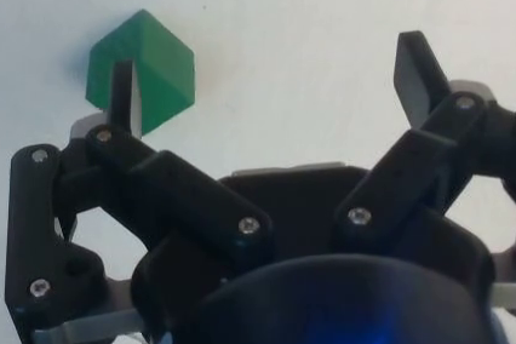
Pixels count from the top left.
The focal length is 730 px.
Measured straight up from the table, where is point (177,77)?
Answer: approximately 3.7 centimetres
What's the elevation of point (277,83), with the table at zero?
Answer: approximately 0.0 centimetres
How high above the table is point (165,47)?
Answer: approximately 1.9 centimetres
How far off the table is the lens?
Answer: approximately 38.6 centimetres
